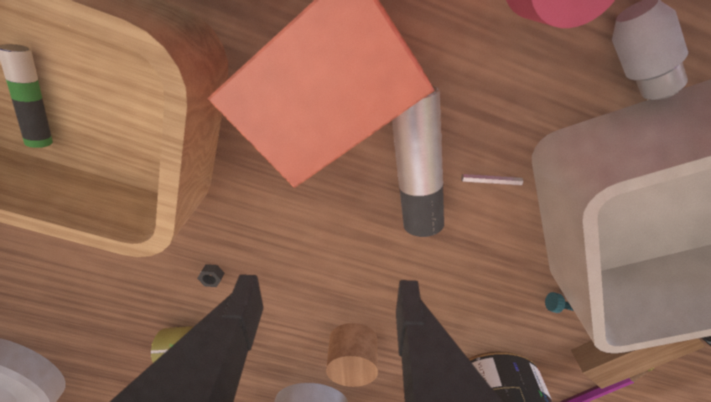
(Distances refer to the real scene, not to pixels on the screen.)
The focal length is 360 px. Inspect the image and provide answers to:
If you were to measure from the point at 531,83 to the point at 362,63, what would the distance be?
86mm

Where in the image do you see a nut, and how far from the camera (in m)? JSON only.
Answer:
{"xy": [210, 279], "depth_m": 0.224}

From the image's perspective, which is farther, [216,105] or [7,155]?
[7,155]

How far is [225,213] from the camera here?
0.657ft

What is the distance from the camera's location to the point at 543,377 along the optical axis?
0.895ft

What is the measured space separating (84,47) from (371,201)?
14.6 centimetres

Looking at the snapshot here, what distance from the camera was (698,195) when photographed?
0.595 feet

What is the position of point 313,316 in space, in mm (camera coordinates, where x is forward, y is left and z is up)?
(244, 29, -79)

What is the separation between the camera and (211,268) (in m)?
0.218

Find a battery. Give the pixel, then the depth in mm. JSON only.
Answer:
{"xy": [420, 166], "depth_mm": 158}

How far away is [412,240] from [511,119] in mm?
83

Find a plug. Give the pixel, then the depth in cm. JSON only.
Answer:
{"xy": [651, 48], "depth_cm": 13.2}

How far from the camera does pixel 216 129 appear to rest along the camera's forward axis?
169mm

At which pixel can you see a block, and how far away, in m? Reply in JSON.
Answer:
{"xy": [323, 86], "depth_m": 0.120}

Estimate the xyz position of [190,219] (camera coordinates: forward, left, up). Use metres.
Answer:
(0.203, 0.093, -0.010)

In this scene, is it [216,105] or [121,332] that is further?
[121,332]

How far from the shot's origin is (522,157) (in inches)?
6.95

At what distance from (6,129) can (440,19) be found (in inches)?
8.25

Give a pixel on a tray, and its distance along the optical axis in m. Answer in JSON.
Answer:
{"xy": [111, 121], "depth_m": 0.170}

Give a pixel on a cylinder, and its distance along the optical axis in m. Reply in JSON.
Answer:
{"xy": [352, 355], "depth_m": 0.225}

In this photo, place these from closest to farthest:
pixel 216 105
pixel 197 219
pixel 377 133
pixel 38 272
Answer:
pixel 216 105 → pixel 377 133 → pixel 197 219 → pixel 38 272

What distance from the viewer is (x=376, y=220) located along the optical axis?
200 mm

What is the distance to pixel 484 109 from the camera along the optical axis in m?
0.164
